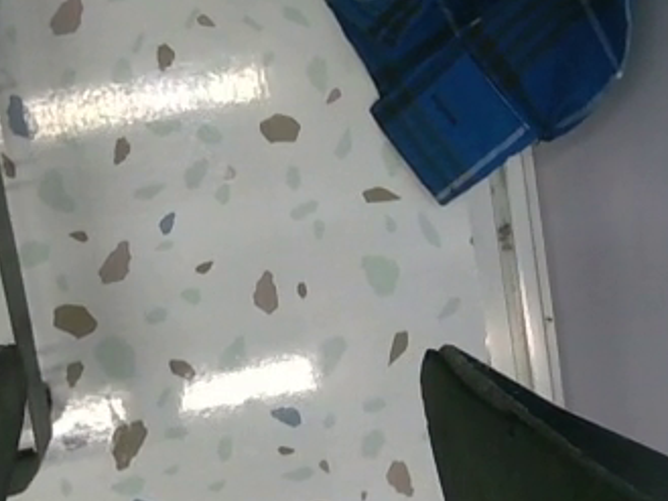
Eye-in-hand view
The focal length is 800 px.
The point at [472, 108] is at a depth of 37.5 centimeters.
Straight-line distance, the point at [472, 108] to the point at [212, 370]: 17.4 centimeters.
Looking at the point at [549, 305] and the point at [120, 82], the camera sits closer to the point at [120, 82].
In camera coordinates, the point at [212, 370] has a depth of 39.0 centimeters.
